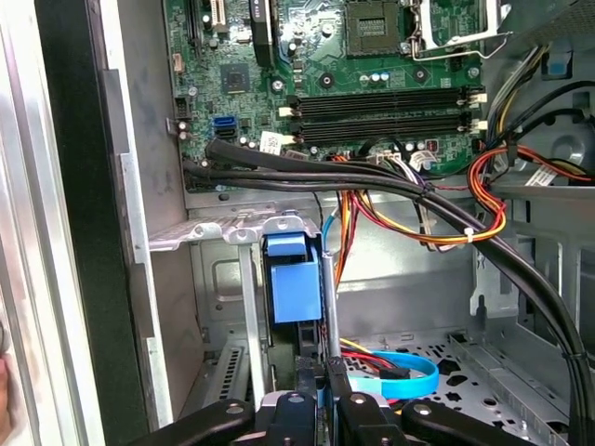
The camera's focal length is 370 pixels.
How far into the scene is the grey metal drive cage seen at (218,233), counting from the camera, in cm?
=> The grey metal drive cage seen at (218,233) has a depth from the camera of 15.8 centimetres.
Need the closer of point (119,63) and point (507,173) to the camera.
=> For point (119,63) versus point (507,173), closer to the camera is point (119,63).
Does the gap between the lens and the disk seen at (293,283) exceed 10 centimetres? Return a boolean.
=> true
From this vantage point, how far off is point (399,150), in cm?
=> From where the picture was taken, point (399,150) is about 27.8 centimetres away.
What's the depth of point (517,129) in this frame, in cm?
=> Judging by eye, point (517,129) is 29.3 centimetres from the camera.
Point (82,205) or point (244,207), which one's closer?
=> When point (244,207) and point (82,205) are compared by distance to the camera, the closer is point (82,205).
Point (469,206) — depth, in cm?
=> Point (469,206) sits 30.9 centimetres from the camera.
